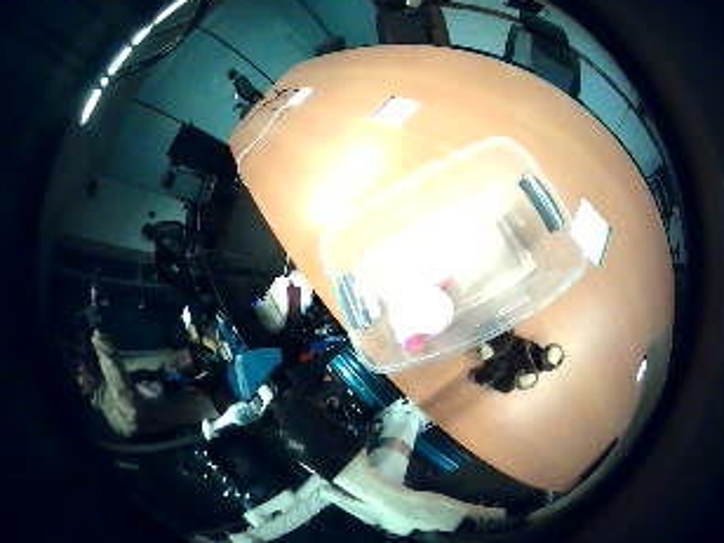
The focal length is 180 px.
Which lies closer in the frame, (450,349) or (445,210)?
(450,349)

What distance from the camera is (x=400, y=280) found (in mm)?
445

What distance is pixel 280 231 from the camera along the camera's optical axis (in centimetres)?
66.8

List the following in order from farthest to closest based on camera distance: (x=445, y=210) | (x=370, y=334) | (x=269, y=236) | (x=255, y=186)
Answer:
(x=269, y=236)
(x=255, y=186)
(x=445, y=210)
(x=370, y=334)

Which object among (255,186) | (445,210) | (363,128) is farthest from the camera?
(255,186)

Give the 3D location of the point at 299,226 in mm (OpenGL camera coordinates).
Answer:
(-233, 166, -625)

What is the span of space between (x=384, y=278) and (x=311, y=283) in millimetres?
258

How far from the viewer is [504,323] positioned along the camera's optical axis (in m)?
0.218

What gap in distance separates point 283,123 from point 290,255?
2.881 feet

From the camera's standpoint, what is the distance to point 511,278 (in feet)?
1.119

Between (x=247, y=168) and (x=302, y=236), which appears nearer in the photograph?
(x=302, y=236)

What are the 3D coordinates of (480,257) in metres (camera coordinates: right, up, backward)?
(0.288, 0.032, -0.378)

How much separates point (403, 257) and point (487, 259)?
21.3 centimetres

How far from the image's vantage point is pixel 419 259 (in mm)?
437

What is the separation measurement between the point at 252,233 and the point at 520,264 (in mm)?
2515

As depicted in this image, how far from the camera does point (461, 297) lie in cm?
39.1

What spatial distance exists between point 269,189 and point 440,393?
1040mm

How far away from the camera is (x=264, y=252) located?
6.198 ft

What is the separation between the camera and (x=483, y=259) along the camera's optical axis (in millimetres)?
375

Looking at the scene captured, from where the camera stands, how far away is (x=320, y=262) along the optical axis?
0.572 metres

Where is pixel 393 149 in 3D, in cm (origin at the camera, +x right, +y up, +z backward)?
(10.6, 40.2, -50.0)

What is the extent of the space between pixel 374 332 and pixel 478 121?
71.2 cm

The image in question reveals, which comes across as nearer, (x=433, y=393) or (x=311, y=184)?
(x=433, y=393)
